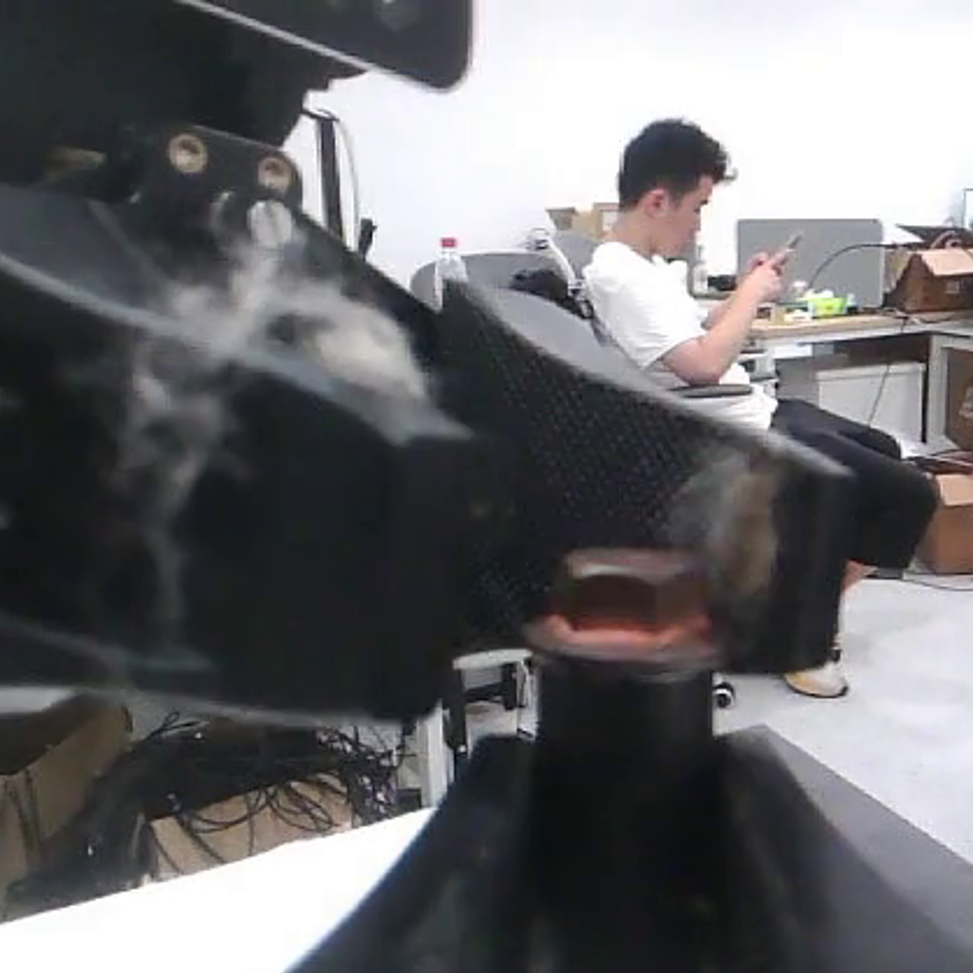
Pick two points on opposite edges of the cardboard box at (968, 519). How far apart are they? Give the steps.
Actual size ≈ 27.9 cm
Edge pixels: (964, 573), (972, 476)
Size in pixels = √((972 − 964)² + (573 − 476)²) = 97 px
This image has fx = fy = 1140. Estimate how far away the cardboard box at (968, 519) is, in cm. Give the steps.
Distance from the camera = focal length × actual size ÷ size in pixels = 1140 × 27.9 ÷ 97 = 327.9 cm
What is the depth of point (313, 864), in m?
0.71
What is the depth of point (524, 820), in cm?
10.2
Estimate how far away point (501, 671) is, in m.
2.53
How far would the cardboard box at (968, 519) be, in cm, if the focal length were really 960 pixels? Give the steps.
Distance from the camera = focal length × actual size ÷ size in pixels = 960 × 27.9 ÷ 97 = 276.1 cm
